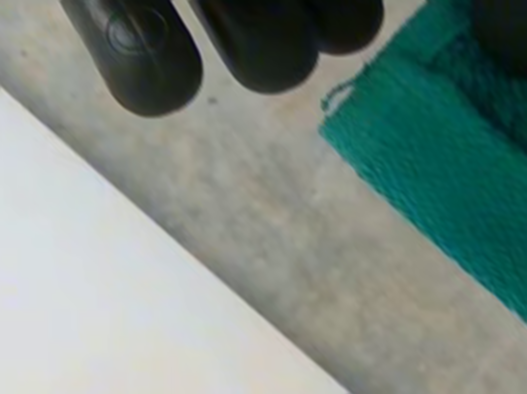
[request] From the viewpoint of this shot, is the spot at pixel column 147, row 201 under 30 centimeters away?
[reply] No
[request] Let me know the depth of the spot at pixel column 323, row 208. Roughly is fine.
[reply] Estimated at 68 centimeters.
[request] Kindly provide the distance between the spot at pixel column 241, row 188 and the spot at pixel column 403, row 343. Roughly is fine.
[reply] approx 20 centimeters
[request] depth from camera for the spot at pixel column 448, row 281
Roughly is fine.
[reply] Roughly 66 centimeters from the viewpoint.
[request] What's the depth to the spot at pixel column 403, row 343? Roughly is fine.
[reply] That's 68 centimeters.
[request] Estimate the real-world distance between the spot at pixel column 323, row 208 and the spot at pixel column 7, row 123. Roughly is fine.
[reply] The distance is about 30 centimeters.
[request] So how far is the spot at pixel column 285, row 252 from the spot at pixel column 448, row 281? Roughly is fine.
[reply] approx 15 centimeters
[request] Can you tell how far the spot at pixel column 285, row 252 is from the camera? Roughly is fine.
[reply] It's about 70 centimeters away.
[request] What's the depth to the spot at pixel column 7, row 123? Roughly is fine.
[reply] 71 centimeters.
